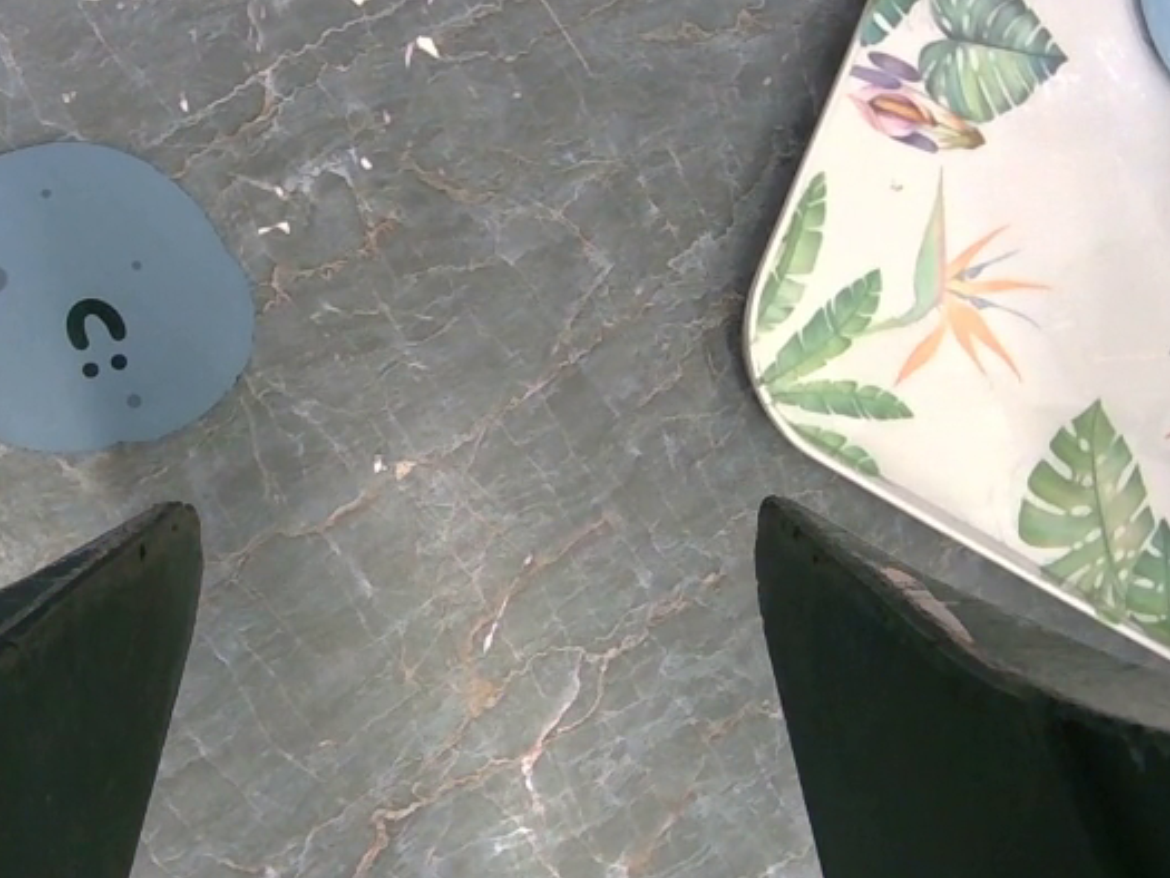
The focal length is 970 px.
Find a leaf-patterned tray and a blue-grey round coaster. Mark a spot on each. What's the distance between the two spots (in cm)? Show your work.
Leaf-patterned tray: at (999, 353), depth ≈ 35.8 cm
Blue-grey round coaster: at (79, 295), depth ≈ 25.7 cm
Difference in the image plane ≈ 30.1 cm
Depth difference = 35.8 - 25.7 = 10.1 cm
Total distance = sqrt(difference in the image plane^2 + depth difference^2) = sqrt(30.1^2 + 10.1^2) = 31.7 cm
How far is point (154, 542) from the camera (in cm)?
12.8
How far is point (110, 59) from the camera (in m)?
0.263
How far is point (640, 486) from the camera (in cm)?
31.4
